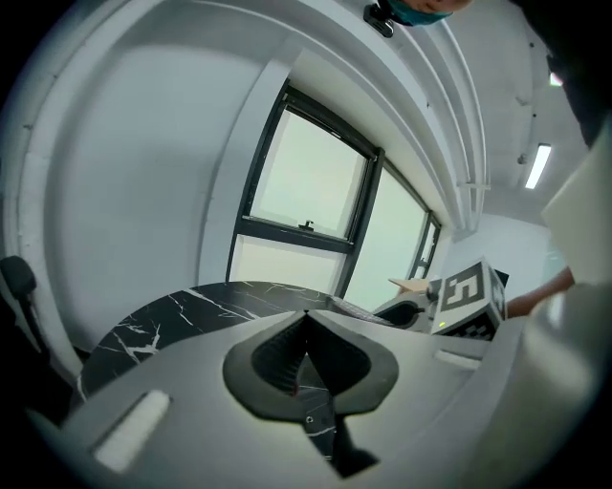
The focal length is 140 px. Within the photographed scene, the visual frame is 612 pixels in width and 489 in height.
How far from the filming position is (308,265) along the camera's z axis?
3.470ft

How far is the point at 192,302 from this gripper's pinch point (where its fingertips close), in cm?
38.1

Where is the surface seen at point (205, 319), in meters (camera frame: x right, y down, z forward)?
(-0.234, 0.184, 0.276)

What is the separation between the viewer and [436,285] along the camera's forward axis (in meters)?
0.145

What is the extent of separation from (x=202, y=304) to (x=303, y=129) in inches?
41.24

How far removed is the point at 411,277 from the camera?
2102 mm

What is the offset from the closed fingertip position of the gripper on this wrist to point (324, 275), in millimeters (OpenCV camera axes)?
(158, 225, 1045)

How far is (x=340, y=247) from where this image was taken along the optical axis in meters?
1.107

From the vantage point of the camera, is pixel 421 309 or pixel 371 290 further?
pixel 371 290

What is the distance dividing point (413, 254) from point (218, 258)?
8.495 ft

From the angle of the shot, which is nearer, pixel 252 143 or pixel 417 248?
pixel 252 143

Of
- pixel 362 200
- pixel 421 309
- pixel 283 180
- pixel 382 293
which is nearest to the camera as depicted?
pixel 421 309

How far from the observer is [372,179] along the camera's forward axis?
1.062 m

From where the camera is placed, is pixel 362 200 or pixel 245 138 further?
pixel 362 200

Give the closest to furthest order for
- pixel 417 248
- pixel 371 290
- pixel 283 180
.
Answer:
pixel 283 180 < pixel 371 290 < pixel 417 248

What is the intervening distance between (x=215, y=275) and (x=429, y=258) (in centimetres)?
362.0

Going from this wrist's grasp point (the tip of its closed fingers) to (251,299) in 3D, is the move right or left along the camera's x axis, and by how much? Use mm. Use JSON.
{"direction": "left", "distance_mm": 174}

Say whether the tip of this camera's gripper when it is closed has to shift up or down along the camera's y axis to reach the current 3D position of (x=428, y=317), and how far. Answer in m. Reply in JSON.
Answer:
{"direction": "down", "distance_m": 0.043}

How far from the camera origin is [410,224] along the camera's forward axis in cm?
173.3

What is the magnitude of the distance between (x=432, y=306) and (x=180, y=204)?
626 mm

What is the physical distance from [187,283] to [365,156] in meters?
1.375

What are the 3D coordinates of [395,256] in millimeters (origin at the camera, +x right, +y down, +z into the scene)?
(1177, 192, 1680)

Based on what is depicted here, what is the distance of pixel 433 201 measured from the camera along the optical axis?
1.583 metres

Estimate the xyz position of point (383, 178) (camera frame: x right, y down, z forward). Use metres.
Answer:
(0.782, -0.627, 1.247)

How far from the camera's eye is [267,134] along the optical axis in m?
0.655

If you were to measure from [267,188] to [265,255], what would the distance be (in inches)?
16.17

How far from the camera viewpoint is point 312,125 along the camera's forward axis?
2.651ft
